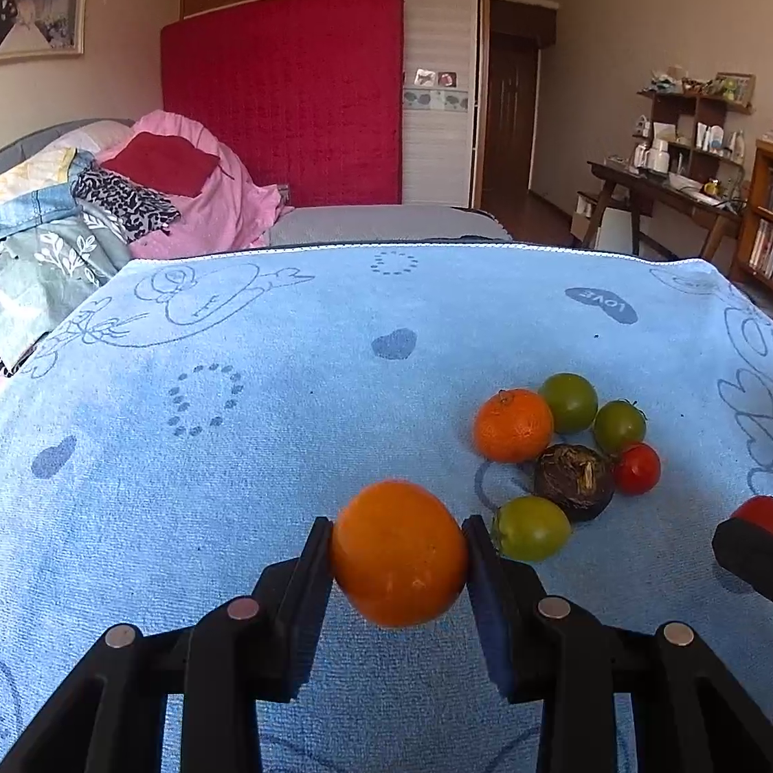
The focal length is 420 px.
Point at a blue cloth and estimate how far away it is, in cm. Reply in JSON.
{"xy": [163, 451], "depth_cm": 20.4}
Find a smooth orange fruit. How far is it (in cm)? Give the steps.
Location: (396, 544)
Opposite edges: (345, 594), (450, 515)
Apparent span = sqrt((450 - 345)^2 + (594 - 515)^2) = 131 px
Physical span ≈ 3.4 cm
Distance = focal length * physical span / apparent span = 420 * 3.4 / 131 = 10.9 cm
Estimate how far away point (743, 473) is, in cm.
19.9
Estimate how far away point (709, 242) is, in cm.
130.0
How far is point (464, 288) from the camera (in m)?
0.36
